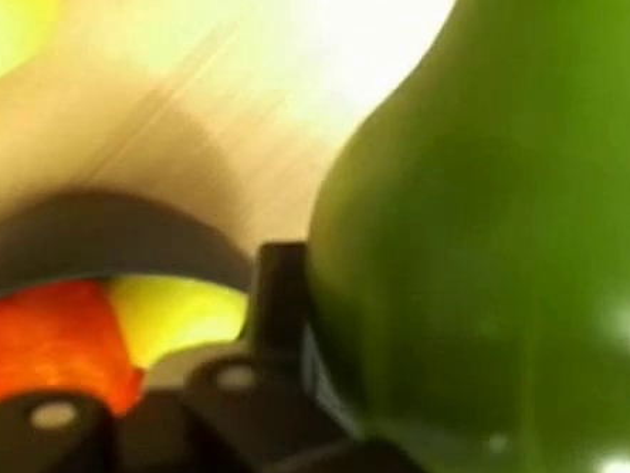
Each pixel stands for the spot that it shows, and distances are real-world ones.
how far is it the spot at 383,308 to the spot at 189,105 About 27.6 centimetres
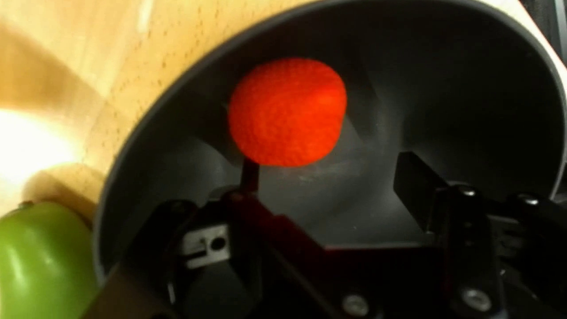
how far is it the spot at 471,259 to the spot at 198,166 About 11.4 centimetres
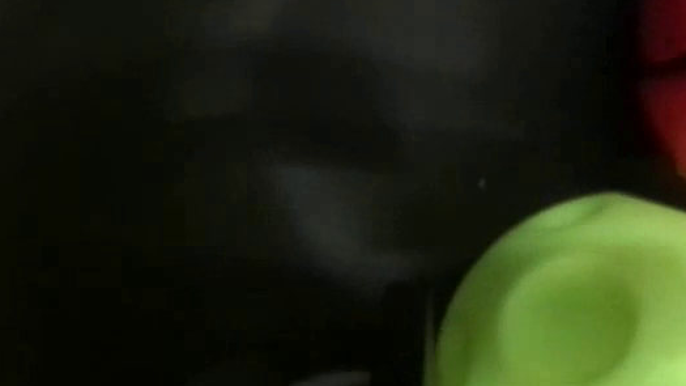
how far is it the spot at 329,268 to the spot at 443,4 About 4.8 centimetres
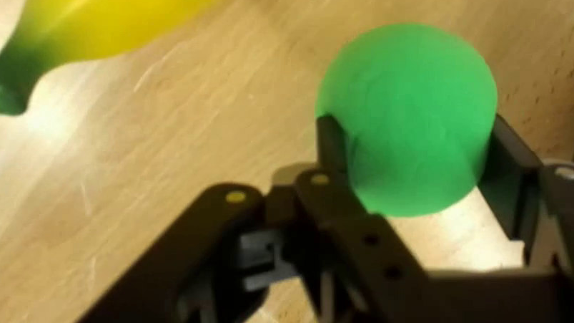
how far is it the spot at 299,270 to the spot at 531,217 About 6.1 centimetres
